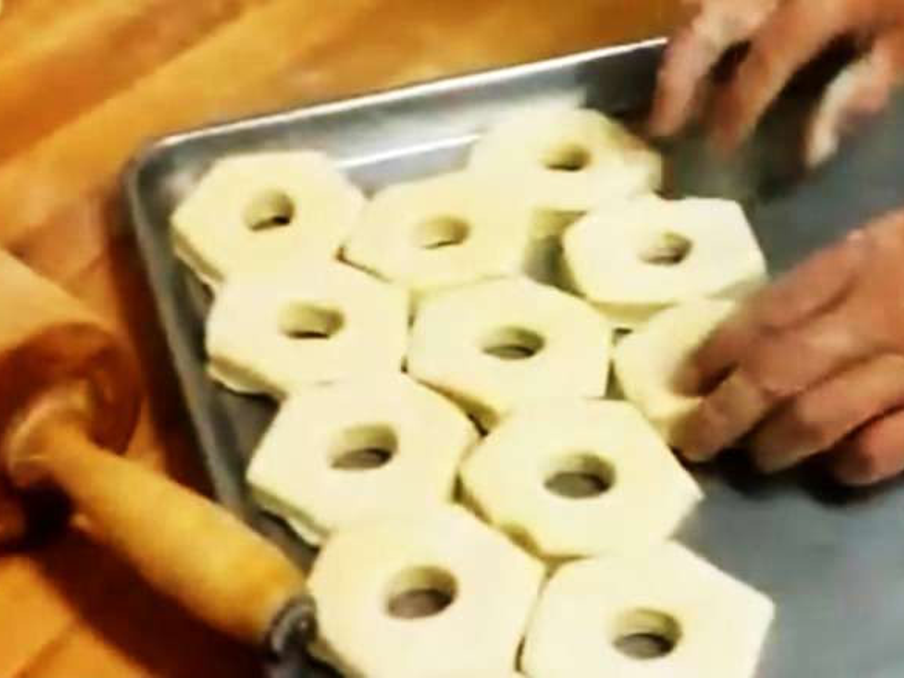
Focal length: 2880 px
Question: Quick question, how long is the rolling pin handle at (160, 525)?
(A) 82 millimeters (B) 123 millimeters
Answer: B

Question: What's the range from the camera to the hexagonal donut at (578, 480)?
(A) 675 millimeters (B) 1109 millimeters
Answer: B

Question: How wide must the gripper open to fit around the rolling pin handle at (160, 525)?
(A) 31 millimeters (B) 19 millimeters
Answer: A

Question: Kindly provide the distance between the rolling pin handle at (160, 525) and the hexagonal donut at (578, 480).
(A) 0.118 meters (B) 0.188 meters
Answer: B

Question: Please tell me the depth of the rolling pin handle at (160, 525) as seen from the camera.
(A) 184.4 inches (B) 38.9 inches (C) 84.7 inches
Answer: B

